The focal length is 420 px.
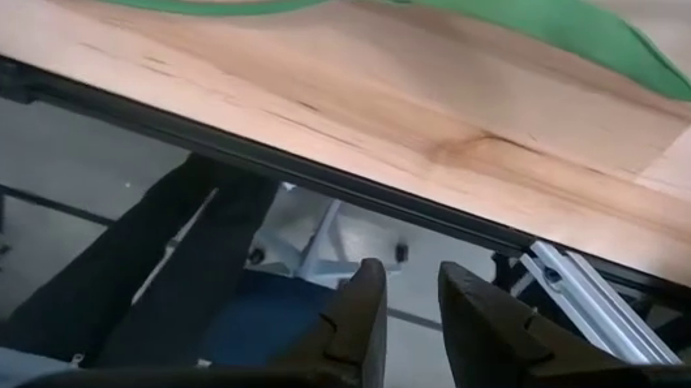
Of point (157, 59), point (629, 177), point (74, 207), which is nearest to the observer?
point (629, 177)

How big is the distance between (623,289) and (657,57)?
15.9 cm

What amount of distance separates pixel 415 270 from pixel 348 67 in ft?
4.937

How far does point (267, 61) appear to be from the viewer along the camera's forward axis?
183 millimetres

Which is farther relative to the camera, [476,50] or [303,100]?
[303,100]

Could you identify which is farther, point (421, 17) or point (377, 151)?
point (377, 151)

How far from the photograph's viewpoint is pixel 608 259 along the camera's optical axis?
0.698 ft

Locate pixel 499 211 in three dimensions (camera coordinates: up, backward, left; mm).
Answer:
(-9, -209, -79)

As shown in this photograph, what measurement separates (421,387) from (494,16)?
2590 millimetres

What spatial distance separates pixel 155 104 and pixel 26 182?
1935 mm

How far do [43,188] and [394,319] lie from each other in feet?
5.086

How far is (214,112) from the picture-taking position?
0.211 meters

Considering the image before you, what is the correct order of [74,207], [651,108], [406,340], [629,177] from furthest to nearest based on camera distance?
[406,340], [74,207], [629,177], [651,108]

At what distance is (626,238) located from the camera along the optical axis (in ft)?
0.656

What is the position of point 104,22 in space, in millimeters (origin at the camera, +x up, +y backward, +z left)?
(74, -191, 103)

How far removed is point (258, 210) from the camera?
998mm

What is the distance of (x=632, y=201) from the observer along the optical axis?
0.183 metres

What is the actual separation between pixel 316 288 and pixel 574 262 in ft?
2.910

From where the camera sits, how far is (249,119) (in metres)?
0.208

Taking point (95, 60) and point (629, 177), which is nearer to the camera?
point (629, 177)

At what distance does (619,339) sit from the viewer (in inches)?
7.48

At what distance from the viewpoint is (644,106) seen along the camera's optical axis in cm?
15.2

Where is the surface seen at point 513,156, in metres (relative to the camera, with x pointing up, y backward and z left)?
(0.017, -0.184, -0.075)
